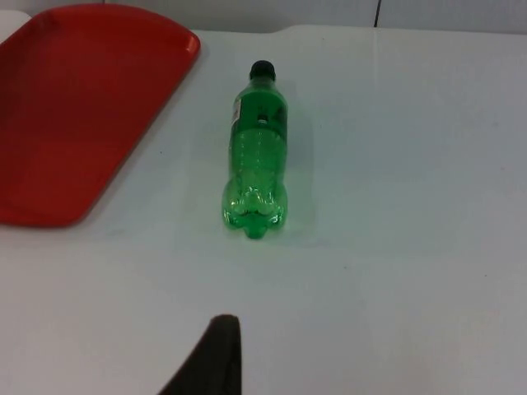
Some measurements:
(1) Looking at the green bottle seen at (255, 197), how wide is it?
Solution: 0.056 metres.
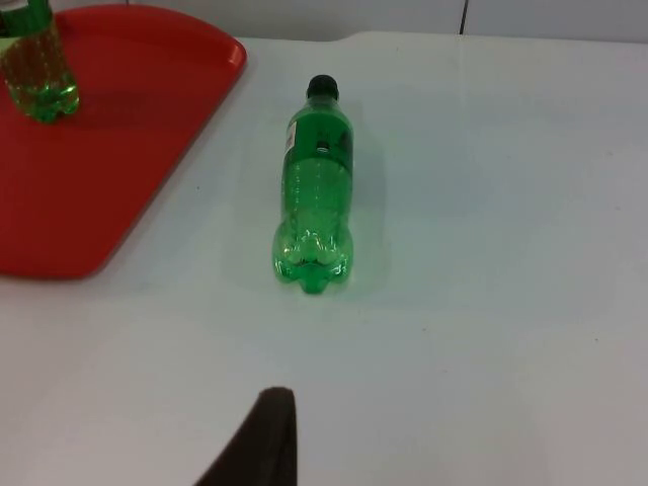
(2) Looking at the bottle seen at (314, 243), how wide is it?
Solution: 0.057 metres.
